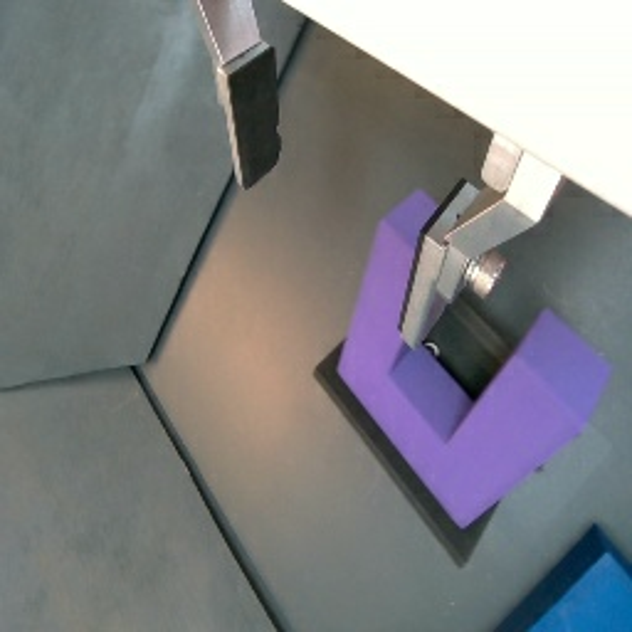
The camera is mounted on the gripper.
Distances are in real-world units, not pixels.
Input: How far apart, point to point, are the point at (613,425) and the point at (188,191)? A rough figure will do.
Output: 0.32 m
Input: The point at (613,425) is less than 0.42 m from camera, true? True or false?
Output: true
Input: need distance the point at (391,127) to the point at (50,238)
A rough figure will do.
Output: 0.28 m
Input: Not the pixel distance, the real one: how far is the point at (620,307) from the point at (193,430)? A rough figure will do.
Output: 0.32 m
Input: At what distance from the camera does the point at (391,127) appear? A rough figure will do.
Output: 0.27 m
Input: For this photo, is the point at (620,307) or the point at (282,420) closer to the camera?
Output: the point at (620,307)
